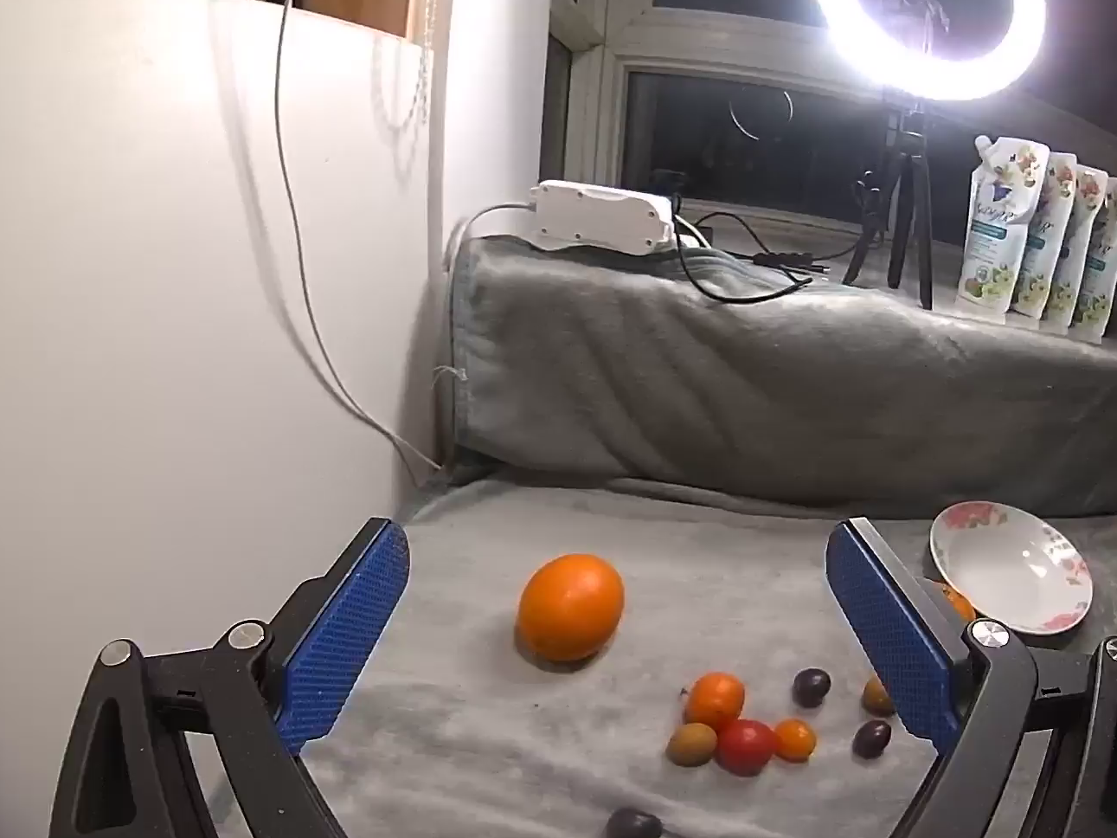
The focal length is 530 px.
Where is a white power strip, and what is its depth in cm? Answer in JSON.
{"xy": [600, 215], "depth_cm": 44.7}
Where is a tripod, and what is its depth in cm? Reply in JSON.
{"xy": [915, 175], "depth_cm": 46.2}
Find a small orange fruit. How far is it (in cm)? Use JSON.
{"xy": [794, 738], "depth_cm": 23.8}
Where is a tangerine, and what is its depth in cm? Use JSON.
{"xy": [716, 701], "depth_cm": 25.7}
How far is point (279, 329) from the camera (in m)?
0.260
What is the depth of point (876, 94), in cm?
96.5
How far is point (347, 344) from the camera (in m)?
0.336
